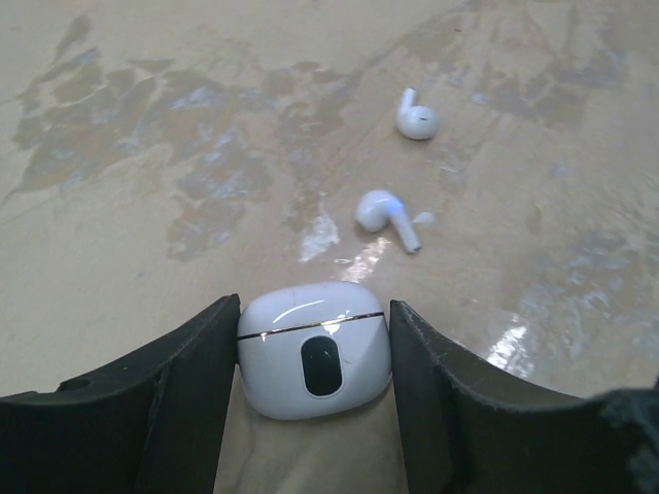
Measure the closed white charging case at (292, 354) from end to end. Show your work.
Actual size ≈ 5.1 cm
Endpoints: (239, 363), (388, 338)
Size in pixels = √((388 − 239)² + (363 − 338)²) = 151 px
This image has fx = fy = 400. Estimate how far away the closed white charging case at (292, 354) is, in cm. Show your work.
Depth = focal length × actual size ÷ size in pixels = 400 × 5.1 ÷ 151 = 13.5 cm
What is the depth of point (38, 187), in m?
0.186
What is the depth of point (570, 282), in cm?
16.6
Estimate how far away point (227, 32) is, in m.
0.224
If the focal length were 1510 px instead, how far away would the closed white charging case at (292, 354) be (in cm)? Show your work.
Depth = focal length × actual size ÷ size in pixels = 1510 × 5.1 ÷ 151 = 51.0 cm
